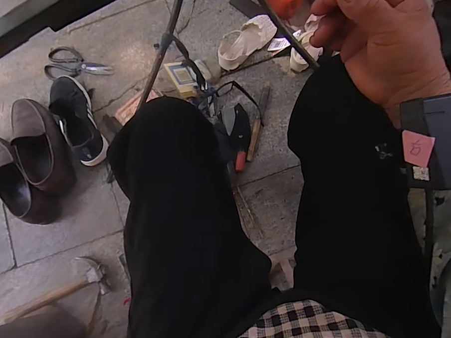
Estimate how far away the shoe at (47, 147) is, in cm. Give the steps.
Edge pixels: (20, 99), (60, 195)
True size parallel to the image plane ≈ 26.6 cm
Size in pixels = sqrt((60 - 20)^2 + (195 - 99)^2) = 104 px
Focal length ≈ 280 px
Depth = focal length * true size / size in pixels = 280 * 26.6 / 104 = 71.6 cm
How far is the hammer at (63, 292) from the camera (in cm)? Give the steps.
Edge pixels: (2, 317), (109, 285)
True size parallel to the image plane ≈ 27.6 cm
Size in pixels = sqrt((109 - 2)^2 + (317 - 285)^2) = 112 px
Depth = focal length * true size / size in pixels = 280 * 27.6 / 112 = 69.0 cm
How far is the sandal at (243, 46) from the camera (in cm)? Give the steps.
Edge pixels: (218, 62), (271, 21)
True size parallel to the image plane ≈ 17.4 cm
Size in pixels = sqrt((271 - 218)^2 + (62 - 21)^2) = 67 px
Depth = focal length * true size / size in pixels = 280 * 17.4 / 67 = 72.7 cm
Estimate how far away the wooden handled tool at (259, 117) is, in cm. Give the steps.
Edge pixels: (268, 82), (248, 161)
True size parallel to the image plane ≈ 21.1 cm
Size in pixels = sqrt((268 - 248)^2 + (161 - 82)^2) = 81 px
Depth = focal length * true size / size in pixels = 280 * 21.1 / 81 = 72.9 cm
